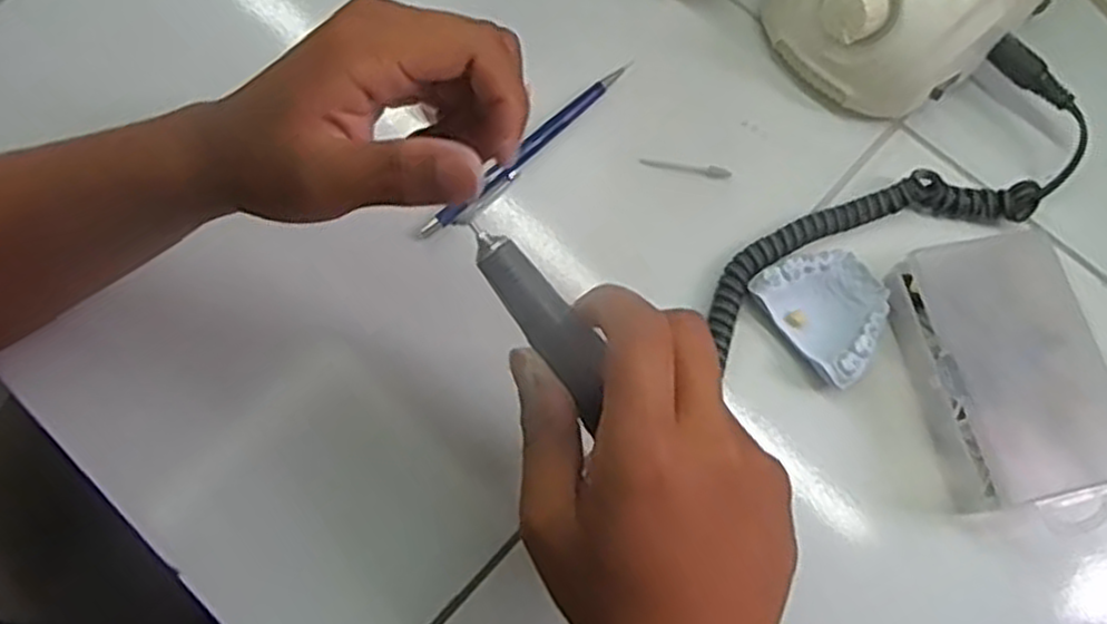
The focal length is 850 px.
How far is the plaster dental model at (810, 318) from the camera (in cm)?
39.8
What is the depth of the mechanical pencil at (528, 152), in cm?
43.2
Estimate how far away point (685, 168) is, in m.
0.431
